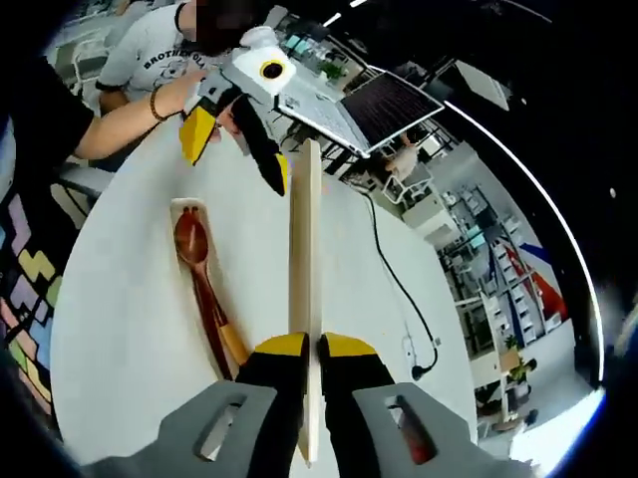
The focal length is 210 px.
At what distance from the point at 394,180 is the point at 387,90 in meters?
1.807

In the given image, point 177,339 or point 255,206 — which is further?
point 255,206

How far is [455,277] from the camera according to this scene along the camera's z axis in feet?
11.809

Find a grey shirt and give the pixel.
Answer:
(149, 54)

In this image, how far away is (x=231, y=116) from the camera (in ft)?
0.675

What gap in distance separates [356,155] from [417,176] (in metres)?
2.492

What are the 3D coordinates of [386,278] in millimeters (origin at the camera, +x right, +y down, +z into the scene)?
(170, 97, 485)

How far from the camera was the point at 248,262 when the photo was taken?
0.270 meters

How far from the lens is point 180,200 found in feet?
0.796

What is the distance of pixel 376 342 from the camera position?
0.342 meters

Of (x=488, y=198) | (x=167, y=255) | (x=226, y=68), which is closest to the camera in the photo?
(x=226, y=68)

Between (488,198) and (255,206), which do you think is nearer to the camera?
(255,206)

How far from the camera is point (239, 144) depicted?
8.58 inches

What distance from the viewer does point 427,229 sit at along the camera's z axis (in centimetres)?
324.1

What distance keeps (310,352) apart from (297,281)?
0.044 metres

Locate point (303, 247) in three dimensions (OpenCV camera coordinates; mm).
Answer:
(-7, 5, 119)

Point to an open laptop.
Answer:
(348, 105)

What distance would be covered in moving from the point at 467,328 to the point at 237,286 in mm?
4472

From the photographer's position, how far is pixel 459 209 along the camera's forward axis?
170.87 inches
